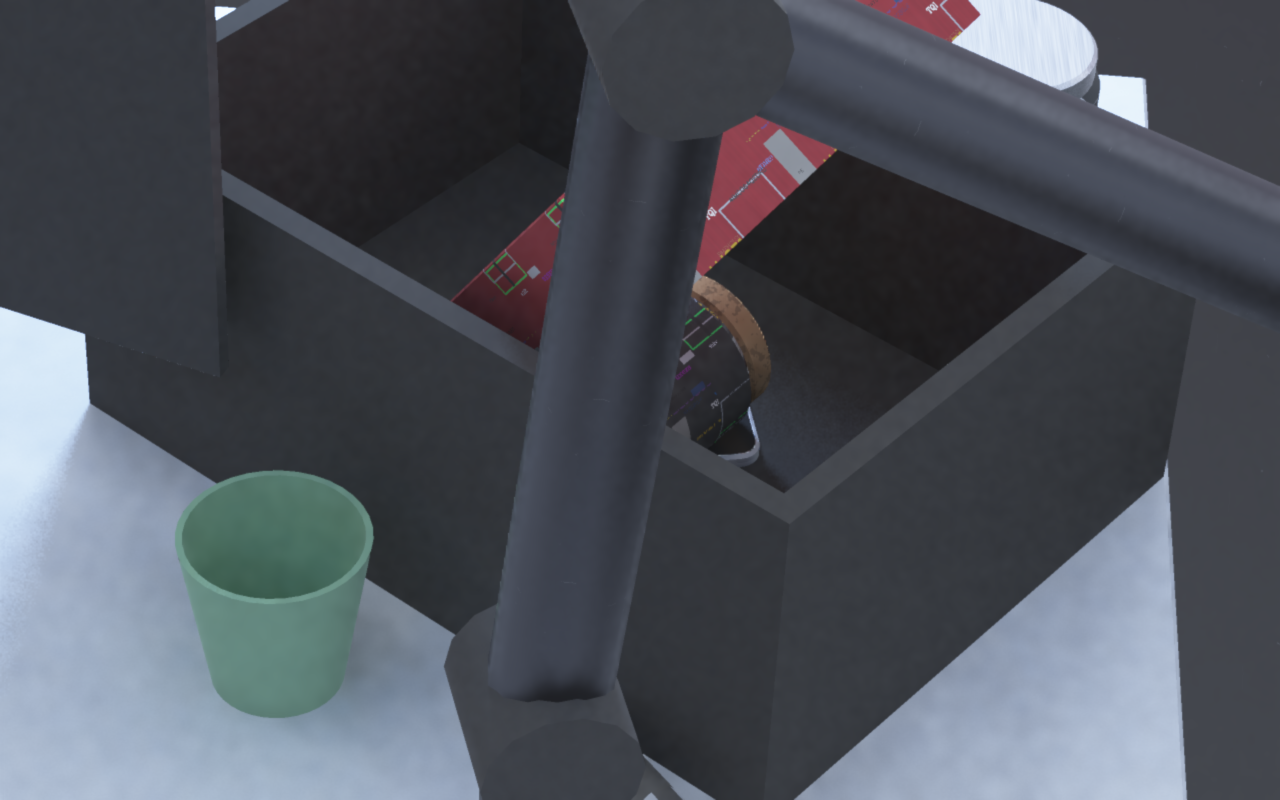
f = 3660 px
Tell me if the cup at column 275, row 559 is beyond 2.6 m from the camera.
[A] Yes
[B] No
Answer:
[B] No
Along the viewing direction, how far away is pixel column 409, row 470?
[A] 1.56 m
[B] 2.46 m
Answer:
[A] 1.56 m
How far is pixel column 326, row 277 from where the picture was taken?
[A] 2.27 m
[B] 3.38 m
[C] 1.53 m
Answer:
[C] 1.53 m
For this image, determine the depth of pixel column 560, row 78.
[A] 1.82 m
[B] 1.16 m
Answer:
[A] 1.82 m
Depth reading at pixel column 478, row 457?
[A] 7.13 m
[B] 3.29 m
[C] 0.70 m
[D] 1.52 m
Answer:
[D] 1.52 m
Relative to the camera, is pixel column 1139, row 767 farther off than pixel column 579, row 43?
[A] No
[B] Yes
Answer:
[A] No
